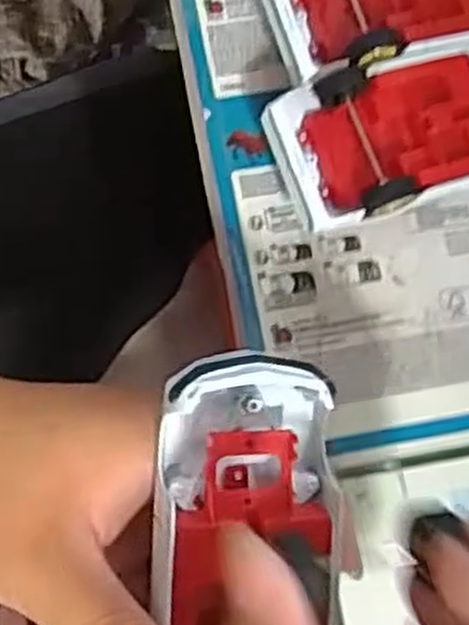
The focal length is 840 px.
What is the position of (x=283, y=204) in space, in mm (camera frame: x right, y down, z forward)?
(19, -44, 337)

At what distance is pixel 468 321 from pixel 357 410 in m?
0.06

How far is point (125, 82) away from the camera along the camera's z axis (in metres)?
0.52

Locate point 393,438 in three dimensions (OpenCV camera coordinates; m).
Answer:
(0.059, 0.046, 0.331)

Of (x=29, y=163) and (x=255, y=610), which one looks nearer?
(x=255, y=610)

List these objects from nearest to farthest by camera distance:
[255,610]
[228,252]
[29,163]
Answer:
[255,610]
[228,252]
[29,163]

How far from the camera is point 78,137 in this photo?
522 mm

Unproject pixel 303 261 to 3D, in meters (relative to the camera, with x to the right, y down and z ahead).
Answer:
(0.027, -0.021, 0.335)

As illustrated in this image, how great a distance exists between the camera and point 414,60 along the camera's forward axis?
0.32 meters

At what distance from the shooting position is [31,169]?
1.730ft

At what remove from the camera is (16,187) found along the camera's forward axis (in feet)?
1.74

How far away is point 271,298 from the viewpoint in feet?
1.09

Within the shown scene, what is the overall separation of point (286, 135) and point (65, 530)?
15.9cm

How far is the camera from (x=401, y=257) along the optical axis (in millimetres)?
341

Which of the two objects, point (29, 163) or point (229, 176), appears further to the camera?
point (29, 163)

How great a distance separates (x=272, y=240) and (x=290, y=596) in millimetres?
165

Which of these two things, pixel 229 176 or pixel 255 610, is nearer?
pixel 255 610

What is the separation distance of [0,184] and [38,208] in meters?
0.03

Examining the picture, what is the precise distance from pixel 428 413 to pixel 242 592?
0.512 feet

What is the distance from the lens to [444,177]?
0.31 m

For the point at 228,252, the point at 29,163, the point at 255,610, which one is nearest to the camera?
the point at 255,610

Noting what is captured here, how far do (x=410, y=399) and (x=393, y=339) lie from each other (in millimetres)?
23

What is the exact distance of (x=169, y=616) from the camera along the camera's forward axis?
0.798ft
